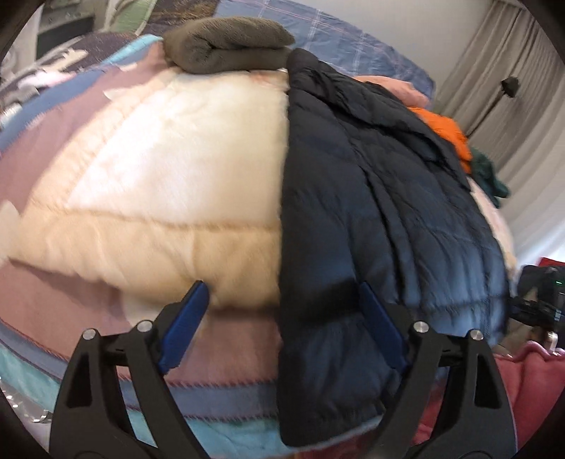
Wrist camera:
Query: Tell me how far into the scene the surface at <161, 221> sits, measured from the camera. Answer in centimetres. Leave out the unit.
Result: 12.1
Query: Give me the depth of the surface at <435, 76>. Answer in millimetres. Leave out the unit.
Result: 1172
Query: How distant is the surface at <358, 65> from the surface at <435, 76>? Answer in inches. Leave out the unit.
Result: 36.3
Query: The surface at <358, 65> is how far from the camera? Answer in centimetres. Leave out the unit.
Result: 98.1
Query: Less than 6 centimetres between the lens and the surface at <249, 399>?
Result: No
